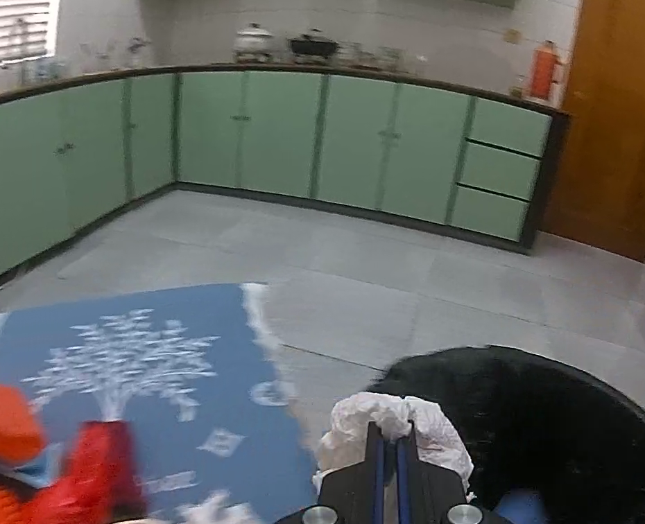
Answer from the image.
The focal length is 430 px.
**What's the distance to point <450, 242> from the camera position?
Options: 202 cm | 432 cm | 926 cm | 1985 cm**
202 cm

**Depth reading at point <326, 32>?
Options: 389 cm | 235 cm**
235 cm

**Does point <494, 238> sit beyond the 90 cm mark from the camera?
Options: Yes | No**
Yes

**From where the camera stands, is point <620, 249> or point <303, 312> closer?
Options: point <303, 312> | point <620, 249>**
point <303, 312>

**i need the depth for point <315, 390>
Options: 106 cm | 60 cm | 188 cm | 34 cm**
106 cm

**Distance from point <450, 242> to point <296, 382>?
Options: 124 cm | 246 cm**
124 cm

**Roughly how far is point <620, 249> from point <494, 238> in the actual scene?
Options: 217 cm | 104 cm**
104 cm

